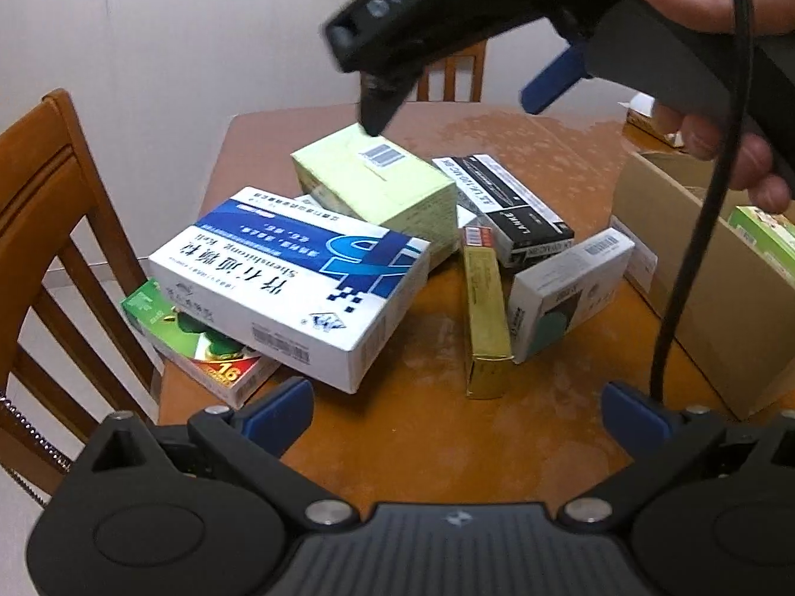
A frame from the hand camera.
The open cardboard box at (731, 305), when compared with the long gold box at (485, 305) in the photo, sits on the right.
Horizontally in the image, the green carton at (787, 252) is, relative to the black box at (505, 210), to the right.
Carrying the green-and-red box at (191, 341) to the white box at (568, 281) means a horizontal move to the right in the frame.
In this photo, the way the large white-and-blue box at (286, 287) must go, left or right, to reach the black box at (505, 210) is right.
